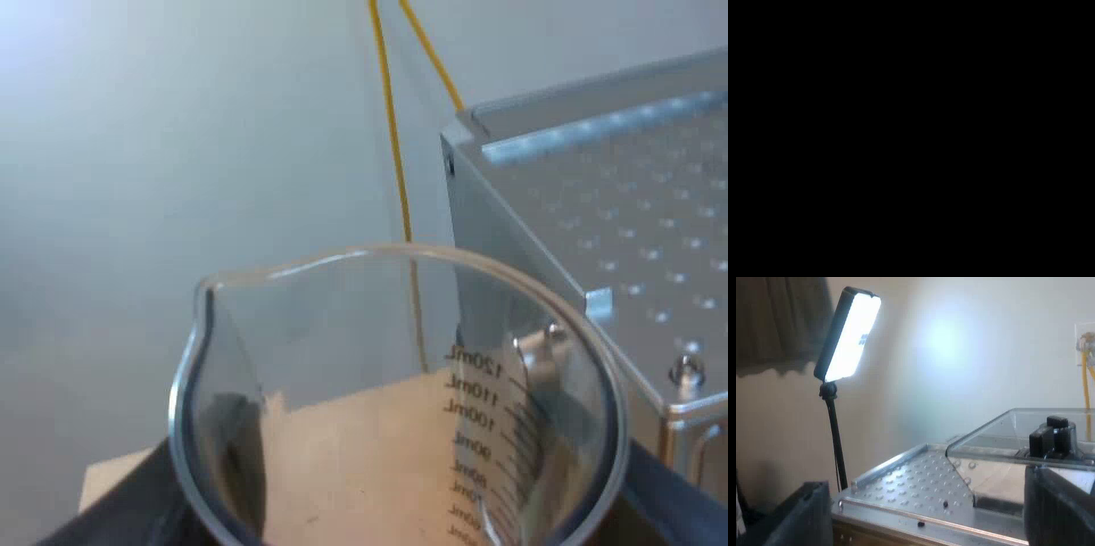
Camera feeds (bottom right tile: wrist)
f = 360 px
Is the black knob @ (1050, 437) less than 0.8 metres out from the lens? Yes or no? yes
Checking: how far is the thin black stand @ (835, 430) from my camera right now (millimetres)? 1350
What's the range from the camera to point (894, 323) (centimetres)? 149.0
